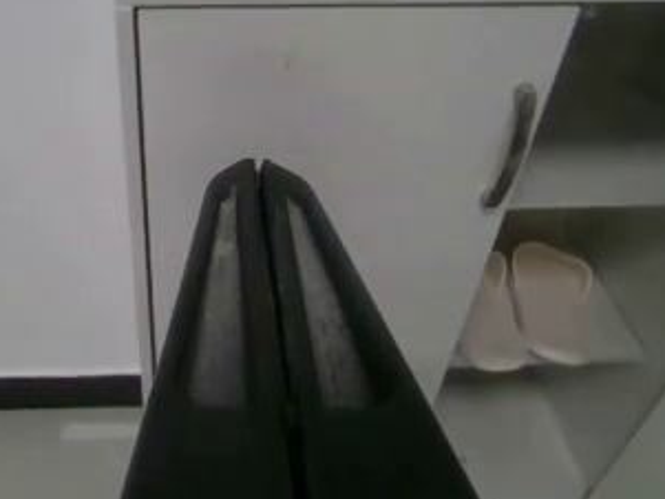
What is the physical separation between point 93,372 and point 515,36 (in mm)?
717

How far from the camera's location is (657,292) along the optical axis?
720 mm

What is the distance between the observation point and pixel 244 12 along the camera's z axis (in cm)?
34.0

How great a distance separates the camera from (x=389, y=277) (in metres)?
0.498

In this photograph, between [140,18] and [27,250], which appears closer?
[140,18]

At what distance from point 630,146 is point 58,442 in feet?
2.430

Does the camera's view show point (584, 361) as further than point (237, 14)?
Yes

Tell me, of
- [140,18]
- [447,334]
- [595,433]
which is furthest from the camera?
[595,433]

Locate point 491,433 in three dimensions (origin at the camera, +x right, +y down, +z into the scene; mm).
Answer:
(176, 211, 887)

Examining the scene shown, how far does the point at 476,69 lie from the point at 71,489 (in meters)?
0.742

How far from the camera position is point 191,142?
38.4cm

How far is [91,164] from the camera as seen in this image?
2.269ft

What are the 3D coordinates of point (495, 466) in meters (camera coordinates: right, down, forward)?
(0.175, 0.241, 0.860)

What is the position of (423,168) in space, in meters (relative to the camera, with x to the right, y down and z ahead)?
(0.050, -0.047, 0.437)

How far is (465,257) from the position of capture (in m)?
0.501

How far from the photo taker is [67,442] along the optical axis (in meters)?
0.917

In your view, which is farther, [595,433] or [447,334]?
[595,433]

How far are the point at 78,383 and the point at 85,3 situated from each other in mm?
529

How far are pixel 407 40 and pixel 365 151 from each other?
2.72 inches

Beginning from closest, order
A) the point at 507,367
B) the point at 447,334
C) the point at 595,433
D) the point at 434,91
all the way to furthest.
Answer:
the point at 434,91
the point at 447,334
the point at 507,367
the point at 595,433

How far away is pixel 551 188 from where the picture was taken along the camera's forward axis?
582 mm

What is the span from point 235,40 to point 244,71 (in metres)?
0.018

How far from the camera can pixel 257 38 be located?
351 mm
